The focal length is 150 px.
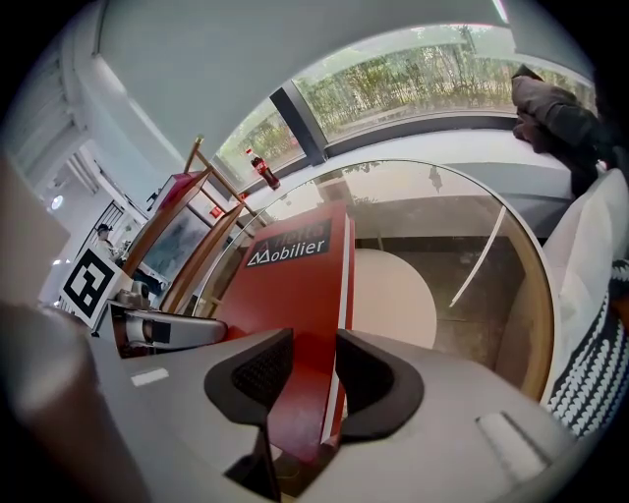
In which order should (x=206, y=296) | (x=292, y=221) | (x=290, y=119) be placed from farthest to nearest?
(x=290, y=119) → (x=206, y=296) → (x=292, y=221)

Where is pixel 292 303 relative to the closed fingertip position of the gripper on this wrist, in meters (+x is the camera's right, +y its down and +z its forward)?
(-0.014, -0.009, 0.024)

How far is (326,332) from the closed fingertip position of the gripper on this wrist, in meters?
0.017

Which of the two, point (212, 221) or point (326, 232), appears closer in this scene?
point (326, 232)

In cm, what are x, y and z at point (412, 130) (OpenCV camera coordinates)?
(36.0, -46.6, 40.0)

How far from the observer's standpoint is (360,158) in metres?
0.476

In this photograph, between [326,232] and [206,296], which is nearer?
[326,232]

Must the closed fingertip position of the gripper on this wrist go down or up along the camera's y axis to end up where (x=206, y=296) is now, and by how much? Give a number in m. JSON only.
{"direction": "down", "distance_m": 0.053}

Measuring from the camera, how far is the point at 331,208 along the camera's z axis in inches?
6.80

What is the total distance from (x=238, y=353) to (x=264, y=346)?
17 millimetres

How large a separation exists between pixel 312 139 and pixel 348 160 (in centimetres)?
18.5

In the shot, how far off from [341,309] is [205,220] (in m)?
1.278

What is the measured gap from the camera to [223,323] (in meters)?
0.148

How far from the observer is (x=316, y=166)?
0.628 metres

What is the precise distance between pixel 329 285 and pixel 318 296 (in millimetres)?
13

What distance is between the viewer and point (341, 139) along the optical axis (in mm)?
563

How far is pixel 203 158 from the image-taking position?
483mm

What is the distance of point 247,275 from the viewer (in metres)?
0.177

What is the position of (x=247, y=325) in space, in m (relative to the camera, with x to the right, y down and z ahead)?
(-0.071, 0.074, 0.139)

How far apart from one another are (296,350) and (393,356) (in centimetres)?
7.8

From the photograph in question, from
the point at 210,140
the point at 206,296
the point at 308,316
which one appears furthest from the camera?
the point at 210,140

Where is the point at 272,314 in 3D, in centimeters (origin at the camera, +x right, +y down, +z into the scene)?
(-4.0, 5.7, 13.2)

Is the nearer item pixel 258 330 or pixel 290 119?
pixel 258 330

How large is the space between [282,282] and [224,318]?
3.64 inches

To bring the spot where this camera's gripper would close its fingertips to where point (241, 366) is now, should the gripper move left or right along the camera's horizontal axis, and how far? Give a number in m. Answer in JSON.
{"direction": "left", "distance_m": 0.027}

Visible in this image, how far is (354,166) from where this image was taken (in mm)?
311

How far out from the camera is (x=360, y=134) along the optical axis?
49.9cm
